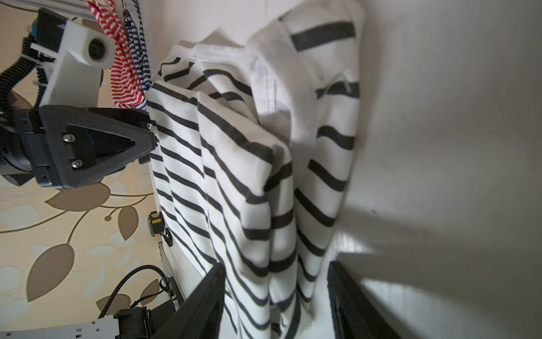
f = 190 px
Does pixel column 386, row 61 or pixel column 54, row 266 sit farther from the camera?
The more distant is pixel column 54, row 266.
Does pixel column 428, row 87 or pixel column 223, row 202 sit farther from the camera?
The more distant is pixel column 223, row 202.
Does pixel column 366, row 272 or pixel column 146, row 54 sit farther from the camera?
The more distant is pixel column 146, row 54.
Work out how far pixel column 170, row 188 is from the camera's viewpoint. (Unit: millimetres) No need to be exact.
About 200 millimetres.
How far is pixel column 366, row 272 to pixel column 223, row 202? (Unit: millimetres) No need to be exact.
About 74 millimetres apart.
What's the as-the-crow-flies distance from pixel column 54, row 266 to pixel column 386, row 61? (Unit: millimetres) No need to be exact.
I'd say 920 millimetres.
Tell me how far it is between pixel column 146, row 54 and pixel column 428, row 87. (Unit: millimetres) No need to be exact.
The distance is about 470 millimetres.
